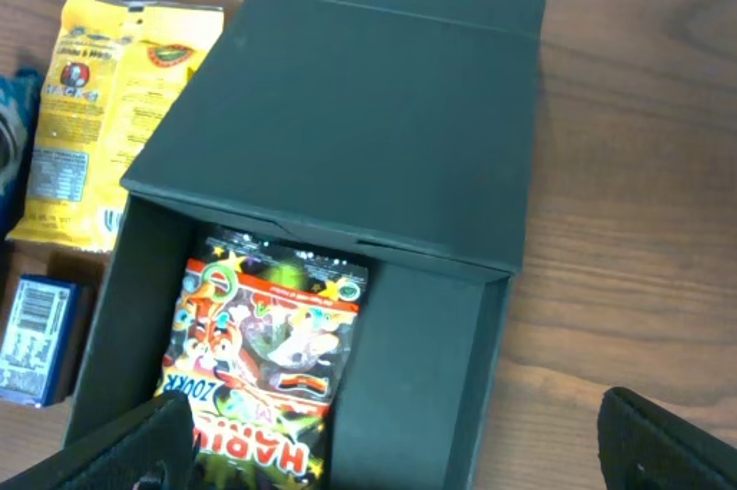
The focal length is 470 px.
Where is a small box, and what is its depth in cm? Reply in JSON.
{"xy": [46, 321], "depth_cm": 28.4}
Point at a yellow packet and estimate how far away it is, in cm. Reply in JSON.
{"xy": [132, 47], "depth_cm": 29.5}
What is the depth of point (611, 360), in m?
0.287
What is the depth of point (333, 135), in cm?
25.1
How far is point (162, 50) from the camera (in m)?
0.294
